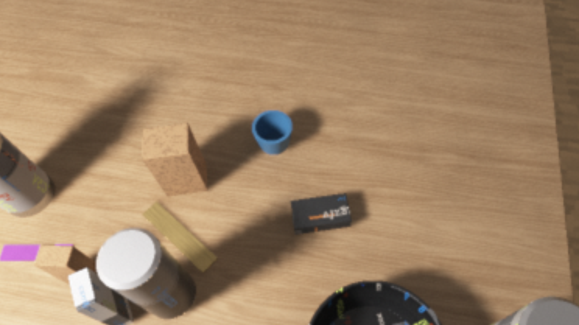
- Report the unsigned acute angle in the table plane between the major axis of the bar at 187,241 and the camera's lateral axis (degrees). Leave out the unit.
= 42
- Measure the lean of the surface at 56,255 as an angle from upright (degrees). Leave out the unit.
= 90
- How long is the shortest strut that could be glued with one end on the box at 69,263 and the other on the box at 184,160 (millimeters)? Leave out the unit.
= 103
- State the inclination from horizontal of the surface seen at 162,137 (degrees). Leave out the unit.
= 0
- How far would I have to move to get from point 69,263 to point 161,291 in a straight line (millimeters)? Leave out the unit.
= 106
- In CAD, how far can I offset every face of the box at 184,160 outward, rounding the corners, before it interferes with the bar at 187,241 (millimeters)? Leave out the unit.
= 13
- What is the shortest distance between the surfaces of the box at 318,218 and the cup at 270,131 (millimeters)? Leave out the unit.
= 70
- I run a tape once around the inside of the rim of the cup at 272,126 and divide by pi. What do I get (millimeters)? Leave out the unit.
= 40
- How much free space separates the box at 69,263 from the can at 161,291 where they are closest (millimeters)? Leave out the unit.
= 55
